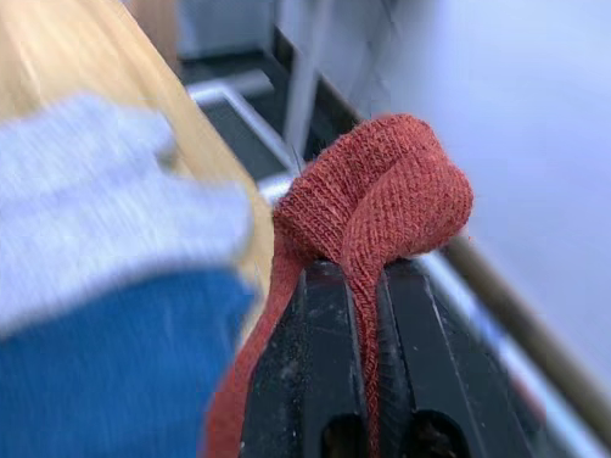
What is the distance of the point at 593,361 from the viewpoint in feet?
2.86

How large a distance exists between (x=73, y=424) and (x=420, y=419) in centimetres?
17.6

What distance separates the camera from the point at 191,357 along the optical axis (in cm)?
22.0

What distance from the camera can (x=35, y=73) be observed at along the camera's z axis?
349mm

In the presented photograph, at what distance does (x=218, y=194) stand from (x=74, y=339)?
0.12 metres

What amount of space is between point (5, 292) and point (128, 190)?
8.9 centimetres

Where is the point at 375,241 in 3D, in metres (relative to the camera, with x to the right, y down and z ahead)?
(0.014, 0.002, 0.092)

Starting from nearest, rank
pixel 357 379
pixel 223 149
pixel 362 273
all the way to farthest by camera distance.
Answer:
pixel 357 379
pixel 362 273
pixel 223 149

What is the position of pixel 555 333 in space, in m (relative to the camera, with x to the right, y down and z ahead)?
(0.493, 0.205, 0.929)

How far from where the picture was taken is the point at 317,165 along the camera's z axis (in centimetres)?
11.2

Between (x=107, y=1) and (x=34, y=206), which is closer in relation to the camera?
(x=34, y=206)

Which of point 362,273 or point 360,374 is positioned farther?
point 362,273

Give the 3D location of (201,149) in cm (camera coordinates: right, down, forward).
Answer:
(-7.3, -5.6, 33.3)

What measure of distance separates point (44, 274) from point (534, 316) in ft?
3.12

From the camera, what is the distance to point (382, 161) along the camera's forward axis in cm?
10.4

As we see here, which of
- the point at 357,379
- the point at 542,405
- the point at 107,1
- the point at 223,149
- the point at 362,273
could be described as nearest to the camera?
the point at 357,379

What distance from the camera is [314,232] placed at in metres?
0.10

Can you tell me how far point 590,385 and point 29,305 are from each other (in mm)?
979

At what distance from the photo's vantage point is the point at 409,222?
9.4 cm

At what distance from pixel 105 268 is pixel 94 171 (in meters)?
0.08

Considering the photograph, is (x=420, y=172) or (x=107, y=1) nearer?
(x=420, y=172)

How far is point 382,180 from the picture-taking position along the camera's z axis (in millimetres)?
101

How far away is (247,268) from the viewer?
26.9cm
